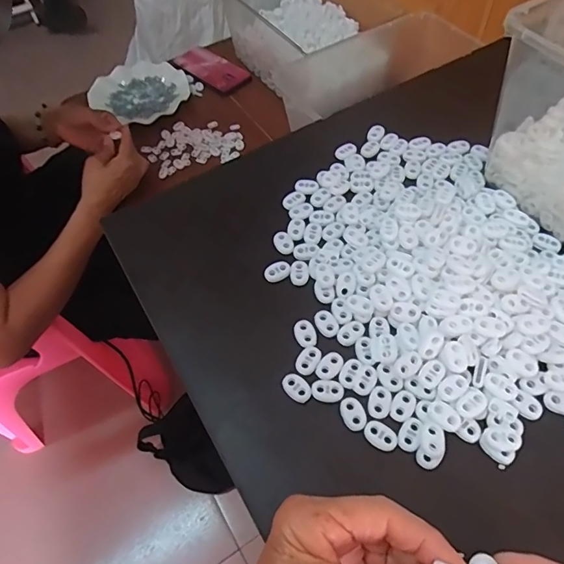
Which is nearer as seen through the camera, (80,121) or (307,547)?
(307,547)

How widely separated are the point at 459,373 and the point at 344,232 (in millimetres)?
150

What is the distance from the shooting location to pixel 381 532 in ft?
0.71

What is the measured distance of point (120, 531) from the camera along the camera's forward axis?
109.2cm

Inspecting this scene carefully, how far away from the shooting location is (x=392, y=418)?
30.7 centimetres

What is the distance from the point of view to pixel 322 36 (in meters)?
0.84

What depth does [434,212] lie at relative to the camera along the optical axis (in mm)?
380

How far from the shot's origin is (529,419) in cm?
30.2

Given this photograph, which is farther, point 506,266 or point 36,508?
point 36,508

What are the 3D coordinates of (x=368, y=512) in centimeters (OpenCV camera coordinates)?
(4.1, 11.1, 21.6)

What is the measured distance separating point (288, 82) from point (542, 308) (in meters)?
0.53

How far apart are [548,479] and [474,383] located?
7.0cm

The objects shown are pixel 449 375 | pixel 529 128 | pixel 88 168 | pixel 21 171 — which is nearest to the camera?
pixel 449 375

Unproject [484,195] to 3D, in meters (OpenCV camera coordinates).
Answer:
(0.181, -0.077, 0.401)

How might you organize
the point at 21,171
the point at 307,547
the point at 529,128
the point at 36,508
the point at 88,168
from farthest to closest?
the point at 36,508, the point at 21,171, the point at 88,168, the point at 529,128, the point at 307,547

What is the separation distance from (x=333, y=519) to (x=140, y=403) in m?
0.83

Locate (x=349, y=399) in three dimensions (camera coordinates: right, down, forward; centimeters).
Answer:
(4.7, 8.2, 31.4)

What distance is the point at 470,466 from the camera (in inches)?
11.69

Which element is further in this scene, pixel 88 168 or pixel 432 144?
pixel 88 168

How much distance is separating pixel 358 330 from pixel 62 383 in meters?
1.02

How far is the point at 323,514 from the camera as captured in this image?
0.711 feet

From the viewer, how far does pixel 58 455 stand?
1.09 metres

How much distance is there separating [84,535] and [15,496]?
0.19 meters
